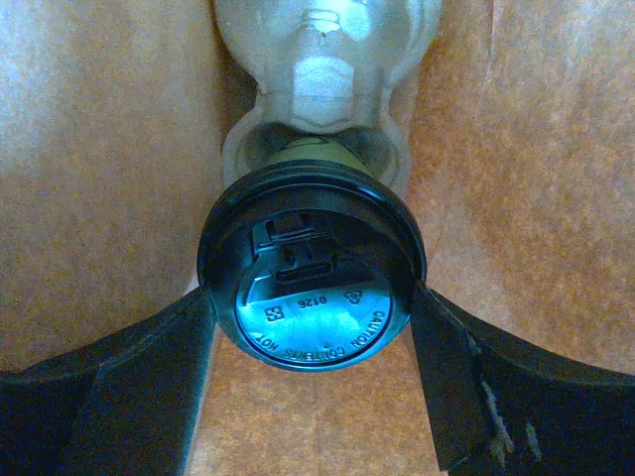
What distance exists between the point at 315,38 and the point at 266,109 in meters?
0.038

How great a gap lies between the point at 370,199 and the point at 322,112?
3.01 inches

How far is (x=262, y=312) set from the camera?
0.108 metres

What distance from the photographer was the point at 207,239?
11.8 cm

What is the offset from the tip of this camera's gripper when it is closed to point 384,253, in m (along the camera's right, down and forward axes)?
(0.020, -0.016, -0.041)

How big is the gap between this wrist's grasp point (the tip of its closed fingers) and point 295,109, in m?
0.084

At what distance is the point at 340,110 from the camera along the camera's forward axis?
0.180m

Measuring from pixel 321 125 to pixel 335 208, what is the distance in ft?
0.278

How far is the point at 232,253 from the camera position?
0.109 metres

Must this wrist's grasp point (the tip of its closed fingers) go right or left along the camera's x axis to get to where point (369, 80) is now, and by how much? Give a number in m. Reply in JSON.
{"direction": "right", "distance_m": 0.026}

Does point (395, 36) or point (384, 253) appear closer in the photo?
point (384, 253)

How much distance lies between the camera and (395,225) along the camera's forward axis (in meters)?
0.117

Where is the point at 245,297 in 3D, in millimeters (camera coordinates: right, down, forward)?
(-20, 15, 109)

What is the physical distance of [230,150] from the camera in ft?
0.623

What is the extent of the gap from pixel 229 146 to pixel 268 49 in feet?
0.156

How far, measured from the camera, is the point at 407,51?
184 mm

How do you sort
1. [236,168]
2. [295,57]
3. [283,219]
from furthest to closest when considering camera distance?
[236,168] > [295,57] > [283,219]

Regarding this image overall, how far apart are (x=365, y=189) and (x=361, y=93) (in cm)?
8.5

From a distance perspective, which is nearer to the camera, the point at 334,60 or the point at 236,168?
the point at 334,60

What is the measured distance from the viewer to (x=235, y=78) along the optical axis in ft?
0.642

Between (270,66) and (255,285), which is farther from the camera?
(270,66)

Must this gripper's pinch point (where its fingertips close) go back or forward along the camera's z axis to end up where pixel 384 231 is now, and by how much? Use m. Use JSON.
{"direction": "back", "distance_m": 0.040}

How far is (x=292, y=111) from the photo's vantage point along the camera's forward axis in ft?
0.576

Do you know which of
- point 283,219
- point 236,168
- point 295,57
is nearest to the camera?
point 283,219

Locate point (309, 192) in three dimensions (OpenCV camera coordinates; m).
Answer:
(-0.003, -0.015, 0.115)

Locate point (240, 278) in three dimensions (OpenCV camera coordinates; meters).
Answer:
(-0.022, 0.010, 0.110)

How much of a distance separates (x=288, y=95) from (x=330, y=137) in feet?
0.097
